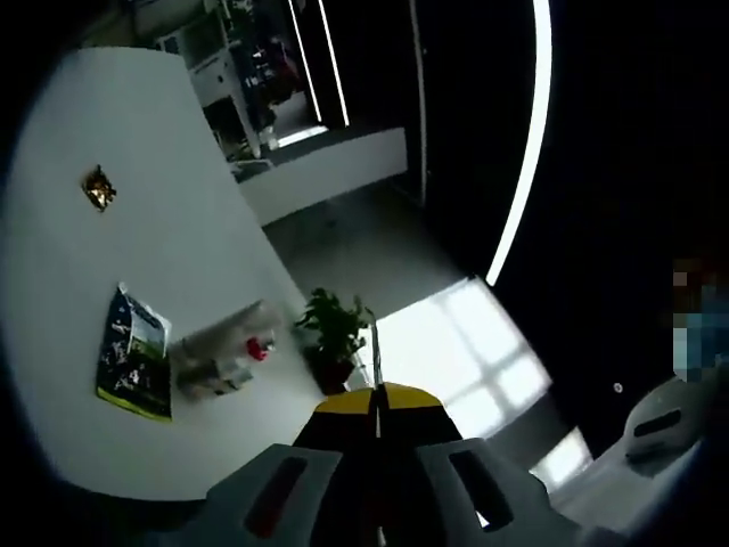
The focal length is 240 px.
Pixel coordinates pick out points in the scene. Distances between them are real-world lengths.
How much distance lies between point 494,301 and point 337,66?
5.34 meters

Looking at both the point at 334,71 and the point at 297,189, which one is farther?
the point at 334,71

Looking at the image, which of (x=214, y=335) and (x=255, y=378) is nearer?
(x=214, y=335)

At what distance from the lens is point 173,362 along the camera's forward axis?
0.808ft

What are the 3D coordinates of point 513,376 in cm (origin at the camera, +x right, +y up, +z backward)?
(156.5, -113.2, -211.1)

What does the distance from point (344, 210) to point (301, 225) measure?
28.89 inches

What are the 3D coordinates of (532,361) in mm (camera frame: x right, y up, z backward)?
(1855, -1014, -2148)

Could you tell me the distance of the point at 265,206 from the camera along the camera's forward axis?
9.280ft

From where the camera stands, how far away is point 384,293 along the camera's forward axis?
2.91 metres

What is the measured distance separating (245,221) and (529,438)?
120.03 inches

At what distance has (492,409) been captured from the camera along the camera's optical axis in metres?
1.95

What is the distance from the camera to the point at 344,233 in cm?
351.5

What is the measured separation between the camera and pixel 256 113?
7.463ft

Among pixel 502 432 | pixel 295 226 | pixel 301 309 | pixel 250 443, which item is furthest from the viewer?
pixel 295 226

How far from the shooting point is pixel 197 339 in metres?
0.26

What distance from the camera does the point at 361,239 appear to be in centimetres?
342.2
